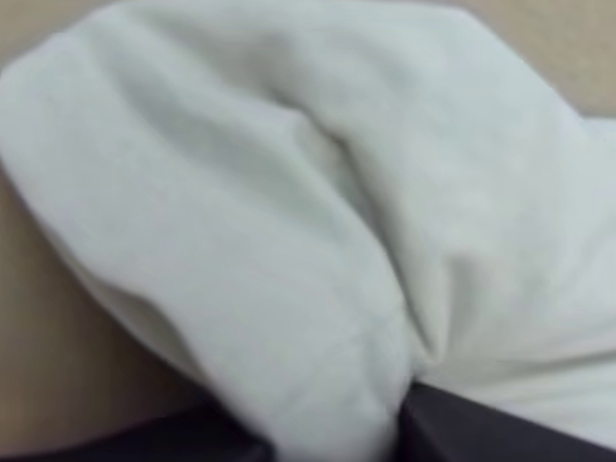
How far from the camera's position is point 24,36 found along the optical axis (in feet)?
0.356

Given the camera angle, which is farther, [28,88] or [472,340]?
[472,340]

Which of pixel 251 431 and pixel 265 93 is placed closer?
pixel 251 431

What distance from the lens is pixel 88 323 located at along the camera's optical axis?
10.2 cm

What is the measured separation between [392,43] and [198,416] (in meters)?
0.084

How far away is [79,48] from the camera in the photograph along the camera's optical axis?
107 millimetres

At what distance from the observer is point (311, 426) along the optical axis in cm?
8.8

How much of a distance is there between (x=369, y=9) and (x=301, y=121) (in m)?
0.030

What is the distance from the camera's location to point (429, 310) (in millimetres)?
119

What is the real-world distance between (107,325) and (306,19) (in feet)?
0.234

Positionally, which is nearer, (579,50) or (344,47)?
(344,47)

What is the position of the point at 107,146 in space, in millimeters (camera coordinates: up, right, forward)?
(15, -37, 105)

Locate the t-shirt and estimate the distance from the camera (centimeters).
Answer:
[457,205], 12.4 centimeters

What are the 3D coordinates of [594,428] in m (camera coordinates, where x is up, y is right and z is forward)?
(-0.053, 0.076, 0.138)

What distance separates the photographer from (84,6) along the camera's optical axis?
0.381 ft

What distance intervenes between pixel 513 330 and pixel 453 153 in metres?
0.043

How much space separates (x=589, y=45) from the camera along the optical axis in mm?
196

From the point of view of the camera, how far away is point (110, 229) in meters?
0.100
